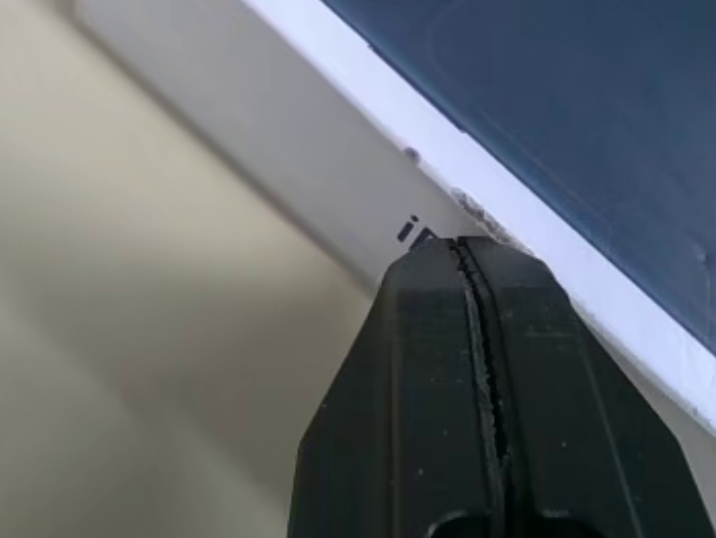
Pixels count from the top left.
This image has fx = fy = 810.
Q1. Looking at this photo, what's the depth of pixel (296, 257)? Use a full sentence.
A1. Measured from the camera, pixel (296, 257) is 5.1 inches away.

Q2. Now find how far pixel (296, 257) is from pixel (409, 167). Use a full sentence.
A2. The Euclidean distance from pixel (409, 167) to pixel (296, 257) measures 1.4 inches.

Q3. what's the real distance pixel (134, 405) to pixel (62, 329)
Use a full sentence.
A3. The real-world distance between pixel (134, 405) and pixel (62, 329) is approximately 0.6 inches.

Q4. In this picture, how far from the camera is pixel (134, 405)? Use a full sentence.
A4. Along the camera's viewing axis, pixel (134, 405) is 4.2 inches out.

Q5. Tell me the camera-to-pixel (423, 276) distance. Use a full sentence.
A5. Measured from the camera, pixel (423, 276) is 3.2 inches away.

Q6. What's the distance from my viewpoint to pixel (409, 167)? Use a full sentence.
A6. The camera sees pixel (409, 167) at a depth of 3.9 inches.

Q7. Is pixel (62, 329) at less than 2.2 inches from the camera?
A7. No.

